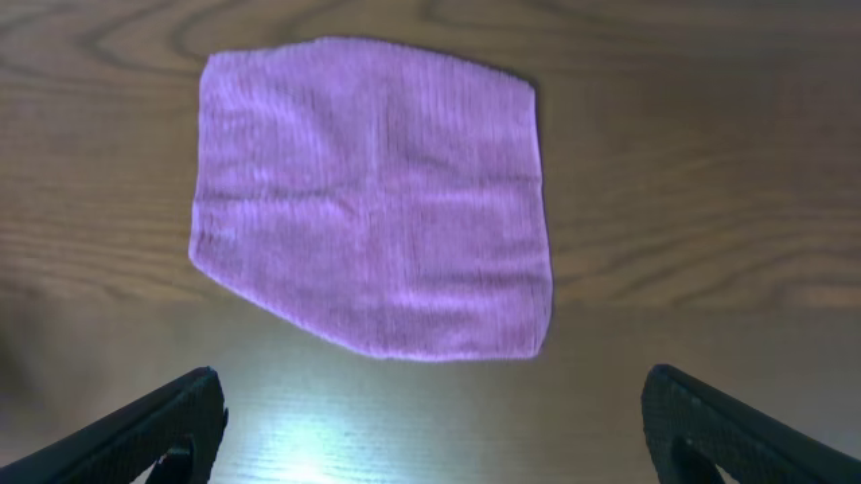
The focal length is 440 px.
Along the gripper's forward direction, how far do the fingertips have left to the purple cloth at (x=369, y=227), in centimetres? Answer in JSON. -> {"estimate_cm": 27.1}
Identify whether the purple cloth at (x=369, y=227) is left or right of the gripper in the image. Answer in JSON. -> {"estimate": "left"}
